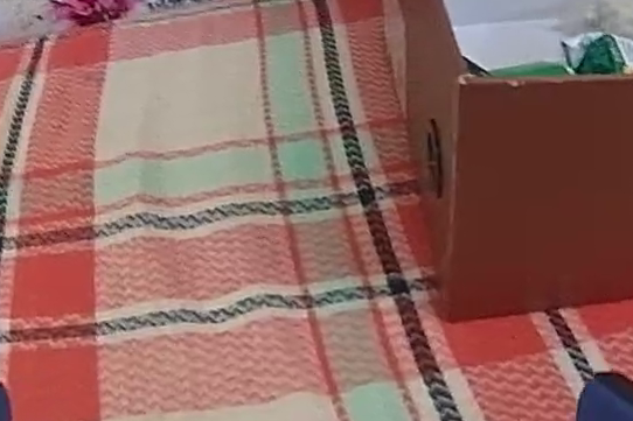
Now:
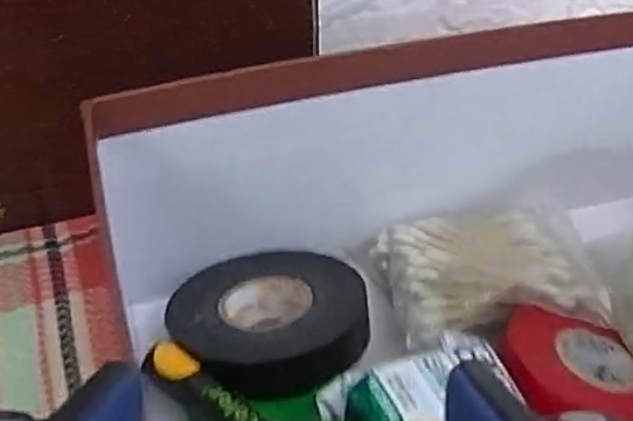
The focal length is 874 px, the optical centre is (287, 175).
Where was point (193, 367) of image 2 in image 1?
hidden
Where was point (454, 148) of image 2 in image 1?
out of view
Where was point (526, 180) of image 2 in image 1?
out of view
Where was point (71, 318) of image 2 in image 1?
[333, 41]
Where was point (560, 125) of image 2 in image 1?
out of view
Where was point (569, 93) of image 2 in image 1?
out of view
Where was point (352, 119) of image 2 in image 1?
out of view
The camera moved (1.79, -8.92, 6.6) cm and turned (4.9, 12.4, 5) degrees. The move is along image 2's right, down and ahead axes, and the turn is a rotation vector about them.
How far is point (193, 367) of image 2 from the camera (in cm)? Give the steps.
Match in image 1: hidden, so can't triangulate
Estimated depth ≈ 30.1 cm
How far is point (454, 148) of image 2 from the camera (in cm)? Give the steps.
Match in image 1: out of view, so can't triangulate
Estimated depth ≈ 36.0 cm
